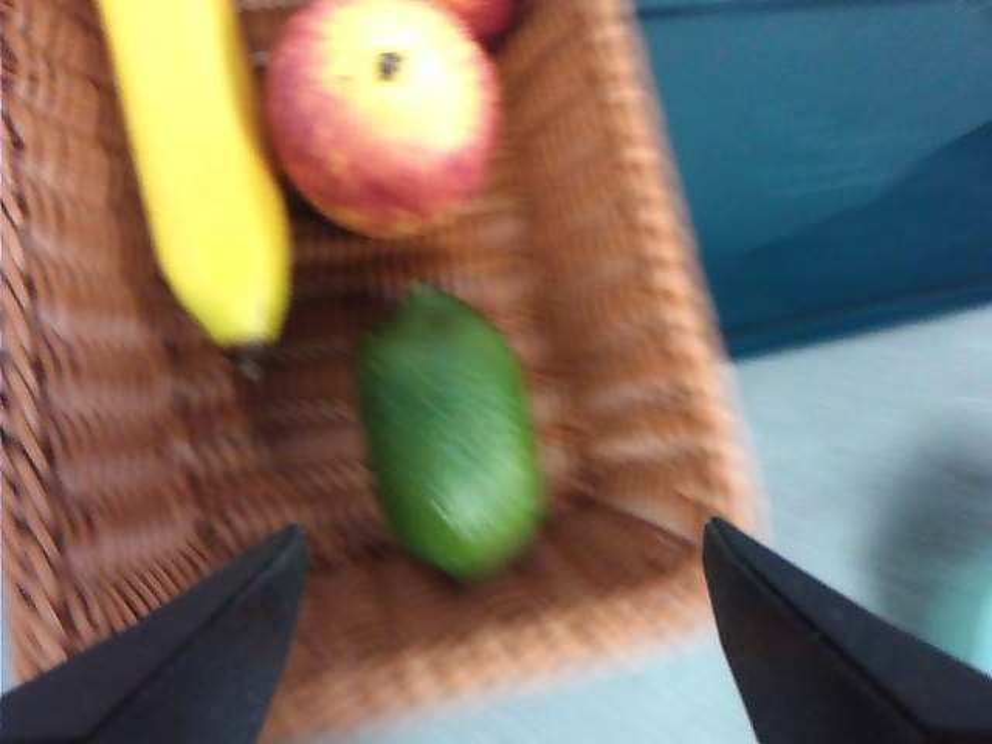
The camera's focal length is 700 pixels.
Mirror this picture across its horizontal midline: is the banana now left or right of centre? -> left
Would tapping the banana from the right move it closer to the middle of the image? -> no
